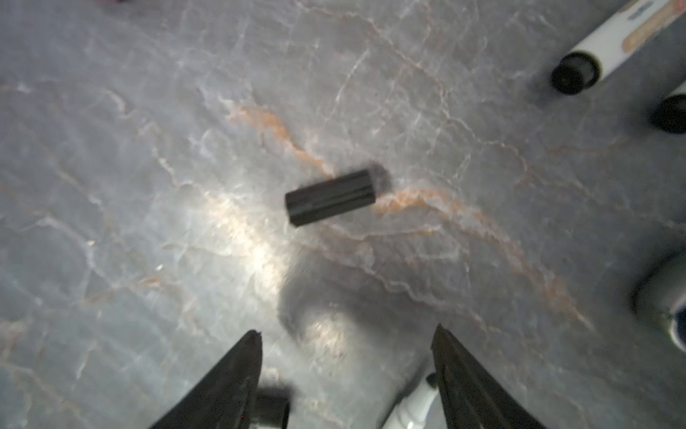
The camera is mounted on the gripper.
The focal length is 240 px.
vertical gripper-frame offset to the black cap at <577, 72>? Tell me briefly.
Estimate: 9.0 centimeters up.

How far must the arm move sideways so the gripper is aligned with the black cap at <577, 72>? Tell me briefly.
8.1 centimeters to the right, more or less.

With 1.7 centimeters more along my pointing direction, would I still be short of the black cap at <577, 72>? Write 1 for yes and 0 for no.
1

